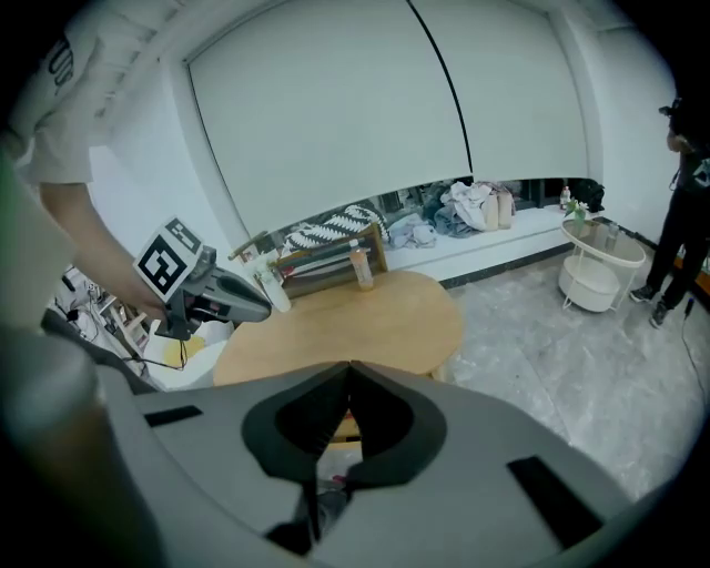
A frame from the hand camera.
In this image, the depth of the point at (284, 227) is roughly 1199 mm.
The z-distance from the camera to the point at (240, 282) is 246 mm.
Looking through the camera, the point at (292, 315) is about 739 mm away.
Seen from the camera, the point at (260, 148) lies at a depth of 884 mm.
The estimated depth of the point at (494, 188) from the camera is 819 mm.
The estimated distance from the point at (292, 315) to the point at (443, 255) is 994 mm.
